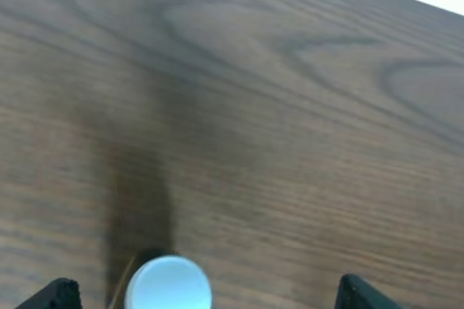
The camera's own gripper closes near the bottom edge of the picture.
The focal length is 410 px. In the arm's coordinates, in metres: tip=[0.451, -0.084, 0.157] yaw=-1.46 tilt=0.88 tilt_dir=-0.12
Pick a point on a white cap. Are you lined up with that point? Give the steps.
White cap: pixel (167, 295)
Going straight down, the gripper lands at: (153, 305)
Gap right in the image ≈ 0.004 m
Gap up in the image ≈ 0.004 m
Image right, in the arm's axes = (cos(yaw), sin(yaw)) = (cos(-1.46), sin(-1.46)) = (0.111, -0.994)
Image up, in the arm's axes = (-sin(yaw), cos(yaw)) = (0.994, 0.111)
Move = gap right * image right + gap up * image up = 0.004 * (0.111, -0.994) + 0.004 * (0.994, 0.111) = (0.004, -0.004) m
New position = tip + move = (0.451, -0.084) + (0.004, -0.004) = (0.455, -0.088) m
Distance to move = sqrt(0.004^2 + (-0.004)^2) = 0.006 m
Lined up (within 0.02 m)? 0.006 < 0.02, so yes
